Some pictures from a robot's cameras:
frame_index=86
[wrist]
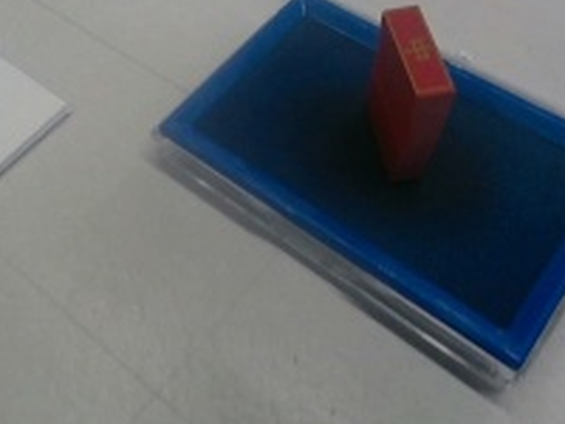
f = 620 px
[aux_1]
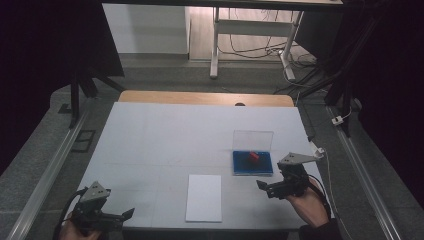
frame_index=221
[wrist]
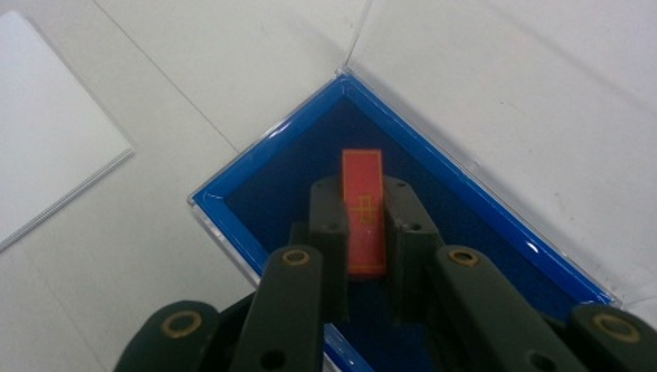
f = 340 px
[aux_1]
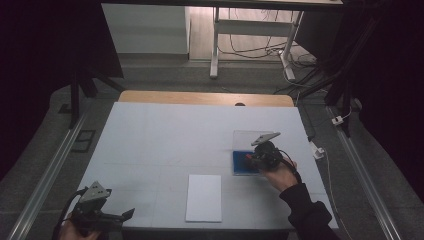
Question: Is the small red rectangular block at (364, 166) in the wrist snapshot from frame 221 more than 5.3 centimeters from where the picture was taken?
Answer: Yes.

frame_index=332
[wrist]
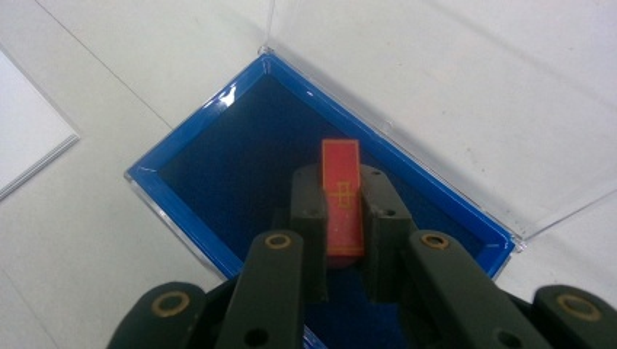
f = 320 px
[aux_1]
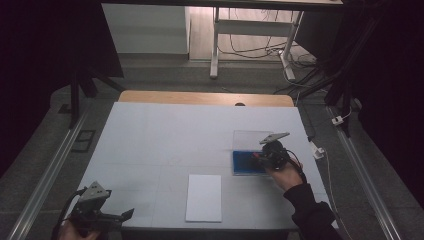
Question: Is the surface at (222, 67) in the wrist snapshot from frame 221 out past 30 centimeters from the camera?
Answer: No.

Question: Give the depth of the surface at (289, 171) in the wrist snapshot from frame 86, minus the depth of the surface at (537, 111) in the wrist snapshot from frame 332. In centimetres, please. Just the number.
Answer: 4.5

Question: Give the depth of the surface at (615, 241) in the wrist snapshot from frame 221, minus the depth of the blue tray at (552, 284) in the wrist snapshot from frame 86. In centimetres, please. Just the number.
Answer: -4.3

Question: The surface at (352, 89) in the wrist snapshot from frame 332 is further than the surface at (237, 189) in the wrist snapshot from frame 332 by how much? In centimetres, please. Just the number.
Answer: 3.3

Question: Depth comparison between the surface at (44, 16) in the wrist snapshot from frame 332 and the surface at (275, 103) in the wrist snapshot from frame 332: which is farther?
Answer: surface at (44, 16) in the wrist snapshot from frame 332

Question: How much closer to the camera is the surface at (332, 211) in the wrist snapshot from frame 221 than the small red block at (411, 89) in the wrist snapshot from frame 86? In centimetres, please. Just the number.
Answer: 7.8

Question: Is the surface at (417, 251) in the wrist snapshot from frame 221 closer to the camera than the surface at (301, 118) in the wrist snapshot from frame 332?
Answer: Yes.

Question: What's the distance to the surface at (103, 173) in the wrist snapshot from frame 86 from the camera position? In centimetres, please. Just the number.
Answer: 21.8

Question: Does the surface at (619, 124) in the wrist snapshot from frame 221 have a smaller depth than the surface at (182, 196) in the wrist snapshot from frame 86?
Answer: Yes.

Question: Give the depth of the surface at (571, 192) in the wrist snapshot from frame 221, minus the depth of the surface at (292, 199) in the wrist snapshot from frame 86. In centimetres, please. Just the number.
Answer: -4.9

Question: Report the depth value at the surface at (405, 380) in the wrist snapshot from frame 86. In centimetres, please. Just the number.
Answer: 18.4

